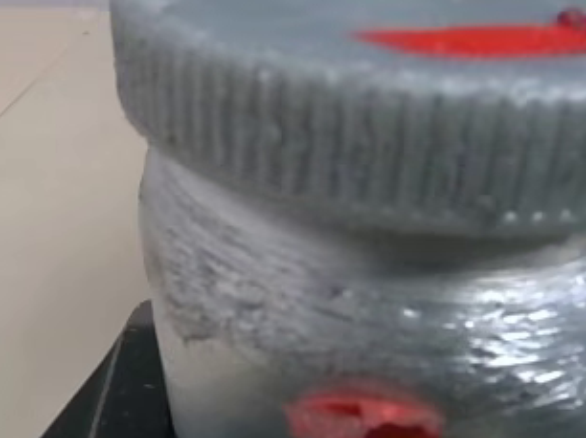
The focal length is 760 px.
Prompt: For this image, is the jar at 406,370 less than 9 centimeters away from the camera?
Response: Yes.

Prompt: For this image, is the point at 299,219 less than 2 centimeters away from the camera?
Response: No.

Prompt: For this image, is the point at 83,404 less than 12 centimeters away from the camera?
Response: Yes.

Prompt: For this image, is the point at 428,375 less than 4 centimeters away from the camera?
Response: No.

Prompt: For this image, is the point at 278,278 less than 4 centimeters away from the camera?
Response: No.

